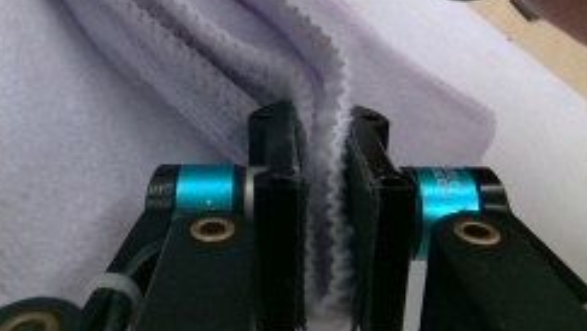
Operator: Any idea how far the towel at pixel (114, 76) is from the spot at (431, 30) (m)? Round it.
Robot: It comes to 0.18 metres.
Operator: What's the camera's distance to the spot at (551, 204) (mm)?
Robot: It's roughly 233 millimetres from the lens.
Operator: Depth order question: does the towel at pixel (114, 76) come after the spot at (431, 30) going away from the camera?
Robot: no
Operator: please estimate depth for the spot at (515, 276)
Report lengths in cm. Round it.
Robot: It's about 6 centimetres away.
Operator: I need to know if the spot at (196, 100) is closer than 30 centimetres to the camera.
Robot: yes
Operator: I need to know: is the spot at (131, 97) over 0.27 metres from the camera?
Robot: no
